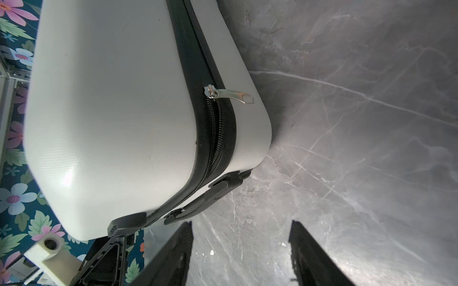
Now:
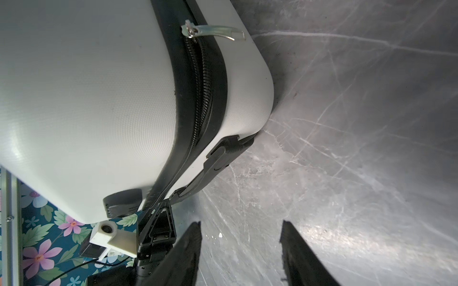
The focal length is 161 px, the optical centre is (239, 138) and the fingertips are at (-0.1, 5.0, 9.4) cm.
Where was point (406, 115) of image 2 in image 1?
[378, 152]
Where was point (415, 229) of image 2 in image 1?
[388, 246]
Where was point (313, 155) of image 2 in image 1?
[305, 179]
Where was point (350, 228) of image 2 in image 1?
[335, 245]
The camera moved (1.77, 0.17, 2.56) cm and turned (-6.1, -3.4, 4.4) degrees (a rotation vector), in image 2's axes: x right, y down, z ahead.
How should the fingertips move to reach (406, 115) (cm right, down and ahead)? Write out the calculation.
Same point in image 1: (378, 152)
Lens distortion: small
Without the rotation = (378, 152) rotated by (6.1, 3.4, -4.4) degrees = (396, 123)
Disparity in x = 396 - 406 = -10 px
Pixels from centre = 396 - 239 = 157 px
Depth = (focal length * move right - pixels from centre * move ahead) / disparity = (161 * 1.77 - 157 * 2.56) / (-10) = (284.97 - 401.92) / (-10) = -116.95 / (-10) = 11.7 cm
Right of the camera ~ 12.1 cm
Down from the camera ~ -1.5 cm
Offset = (right, down, depth) - fingertips = (12.1, -1.5, 11.7) - (-0.1, 5.0, 9.4) = (12.2, -6.5, 2.3) cm
Would closing now pinch that exact spot? no
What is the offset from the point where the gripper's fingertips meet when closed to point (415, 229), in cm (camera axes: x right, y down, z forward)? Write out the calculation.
Same point in image 1: (388, 246)
Lens distortion: small, but non-square pixels can throw off triangulation
Depth by eye ~ 11.7 cm
Right of the camera ~ 12.8 cm
Down from the camera ~ 6.3 cm
Offset = (right, down, depth) - fingertips = (12.8, 6.3, 11.7) - (-0.1, 5.0, 9.4) = (12.9, 1.3, 2.3) cm
Would closing now pinch that exact spot? no
